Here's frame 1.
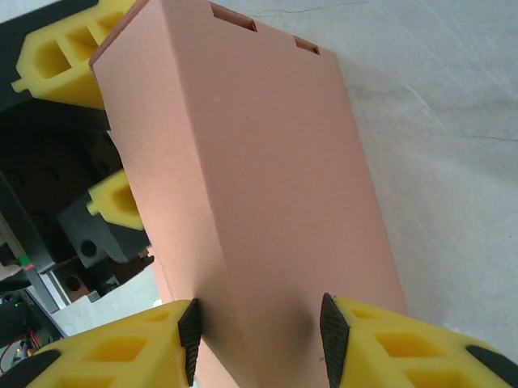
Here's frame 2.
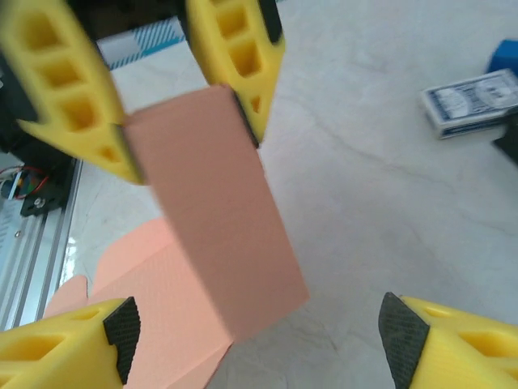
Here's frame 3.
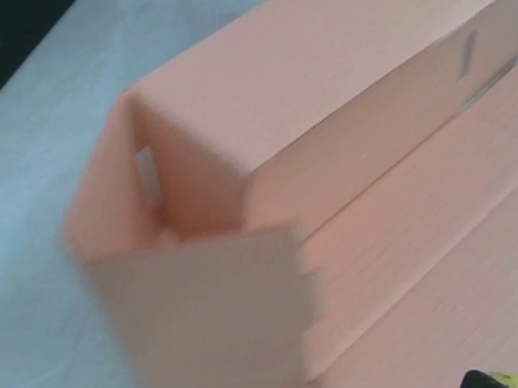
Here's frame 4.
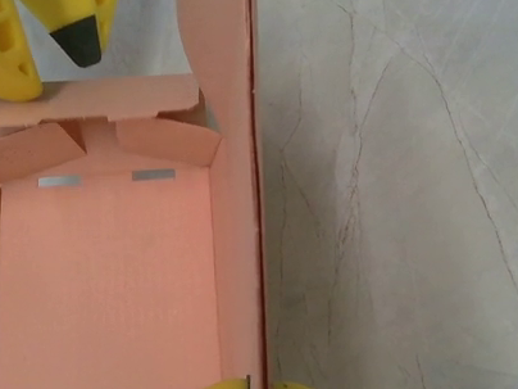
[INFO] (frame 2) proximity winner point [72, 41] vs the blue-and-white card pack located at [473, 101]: point [72, 41]
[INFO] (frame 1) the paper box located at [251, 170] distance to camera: 0.093 m
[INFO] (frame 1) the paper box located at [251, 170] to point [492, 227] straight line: 0.104 m
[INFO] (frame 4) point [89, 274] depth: 0.215 m
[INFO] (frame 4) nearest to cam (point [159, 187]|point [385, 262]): point [385, 262]
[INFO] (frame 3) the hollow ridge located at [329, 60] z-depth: 0.125 m
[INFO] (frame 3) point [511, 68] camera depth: 0.272 m
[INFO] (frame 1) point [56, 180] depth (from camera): 0.122 m
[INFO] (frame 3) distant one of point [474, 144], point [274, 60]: point [474, 144]
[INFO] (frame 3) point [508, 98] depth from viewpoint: 0.260 m
